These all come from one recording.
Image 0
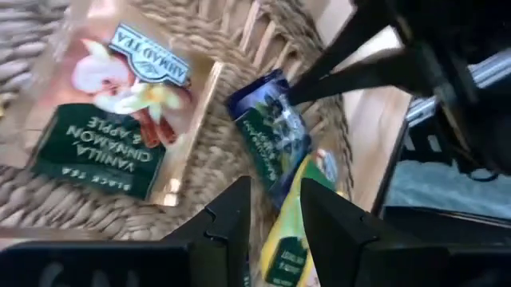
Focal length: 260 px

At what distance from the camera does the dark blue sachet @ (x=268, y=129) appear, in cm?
15.2

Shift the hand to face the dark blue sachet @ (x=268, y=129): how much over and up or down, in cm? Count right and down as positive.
[-0.4, -1.3]

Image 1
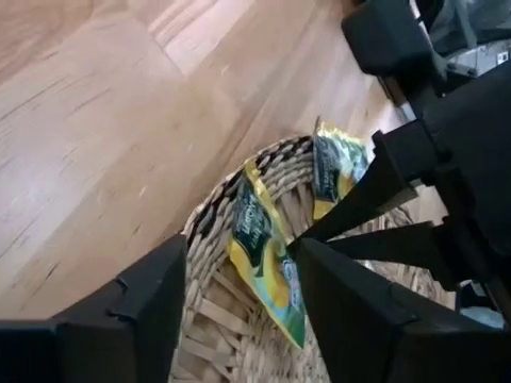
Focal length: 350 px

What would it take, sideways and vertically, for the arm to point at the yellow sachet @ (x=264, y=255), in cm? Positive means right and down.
[1.2, 3.1]

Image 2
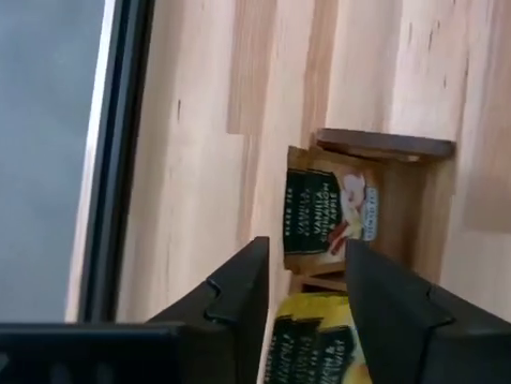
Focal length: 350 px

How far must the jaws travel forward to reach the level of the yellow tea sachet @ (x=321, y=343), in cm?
4.5

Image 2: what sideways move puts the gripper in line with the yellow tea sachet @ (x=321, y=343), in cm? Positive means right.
1.0

